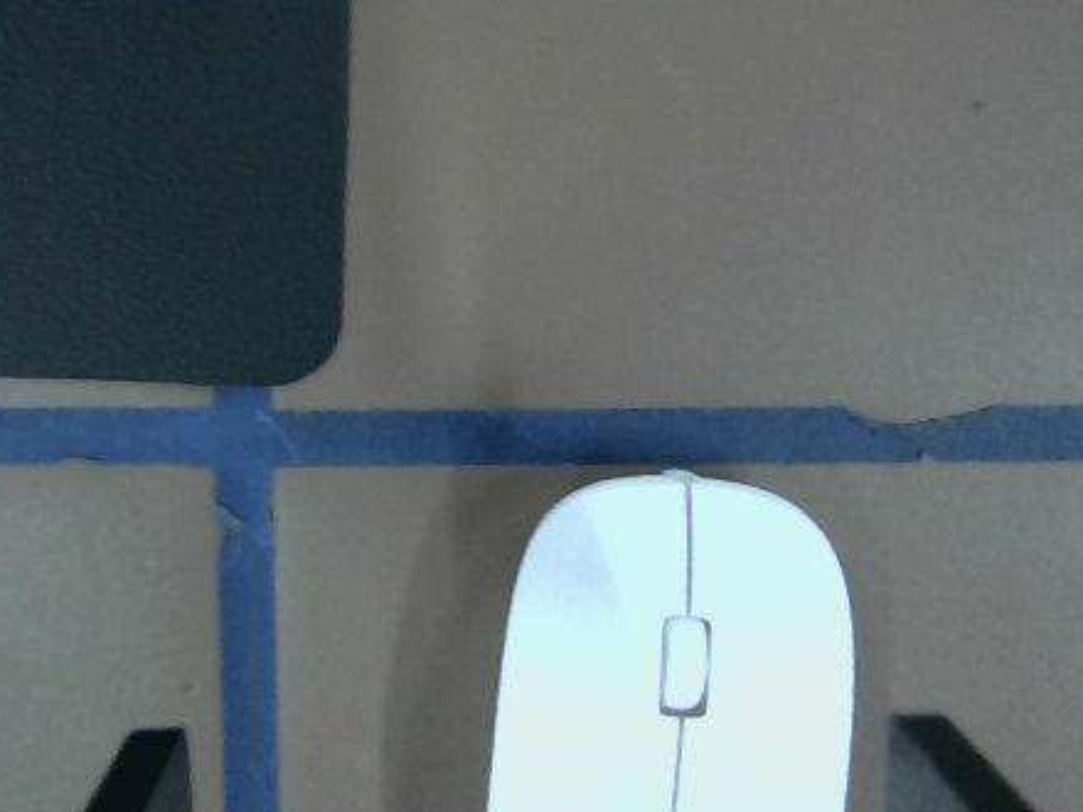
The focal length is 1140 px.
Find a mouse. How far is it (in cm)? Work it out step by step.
Location: (678, 655)
Edge pixels: (498, 690), (849, 722)
Apparent span = sqrt((849 - 498)^2 + (722 - 690)^2) = 352 px
Real span: about 5.7 cm
Depth = focal length * real span / apparent span = 1140 * 5.7 / 352 = 18.5 cm
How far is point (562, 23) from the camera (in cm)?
18.4
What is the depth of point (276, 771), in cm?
20.6
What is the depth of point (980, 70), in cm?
18.6
